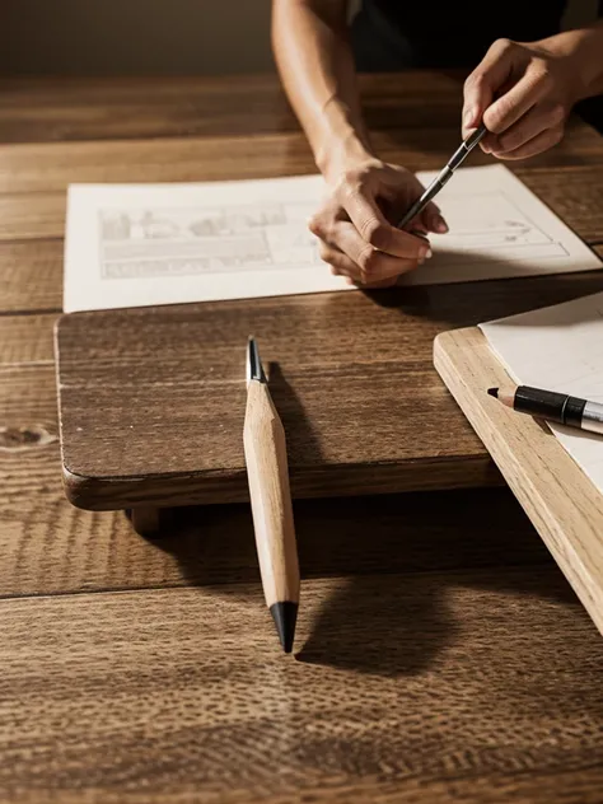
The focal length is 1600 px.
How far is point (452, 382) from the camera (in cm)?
98.7
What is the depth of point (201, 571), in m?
0.915
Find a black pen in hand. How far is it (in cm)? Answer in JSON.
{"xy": [444, 174], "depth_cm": 112.1}
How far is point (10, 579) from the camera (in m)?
0.904
